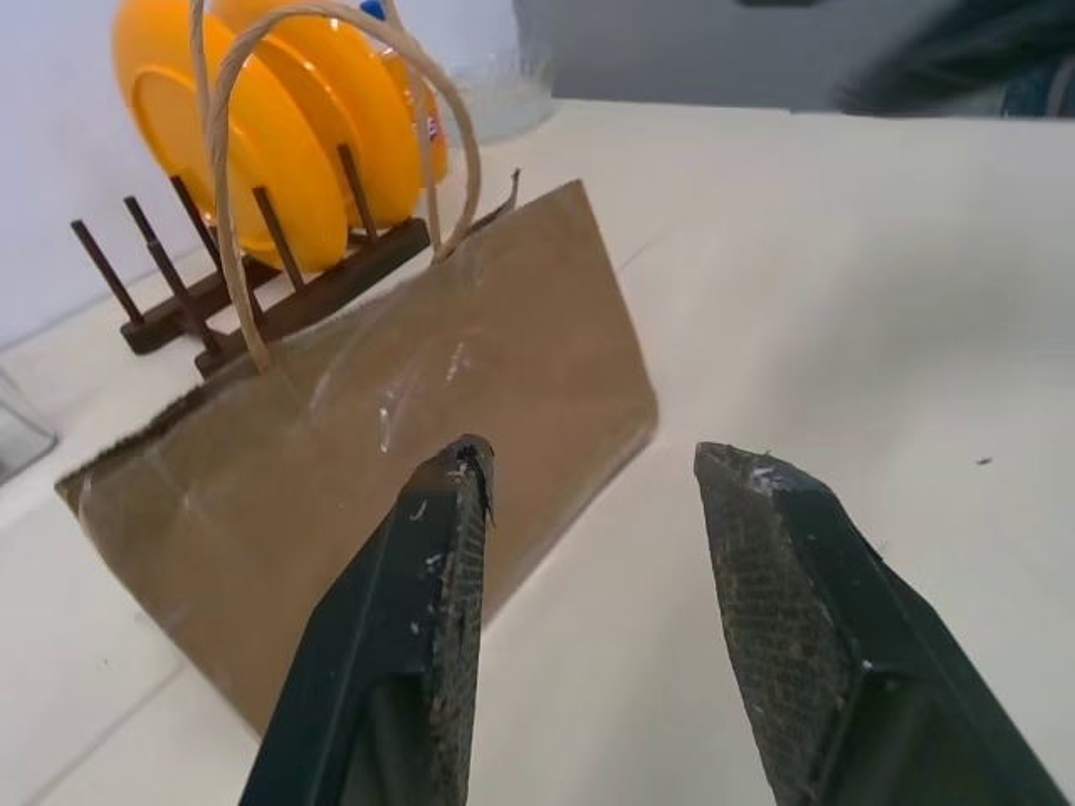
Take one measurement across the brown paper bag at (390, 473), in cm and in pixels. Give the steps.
Real size ≈ 20.1 cm
Opposite edges: (146, 609), (635, 338)
Size in pixels = √((635 - 146)² + (609 - 338)²) = 559 px
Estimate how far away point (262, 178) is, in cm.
40.7
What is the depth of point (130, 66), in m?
0.416
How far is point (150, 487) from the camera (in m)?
0.170
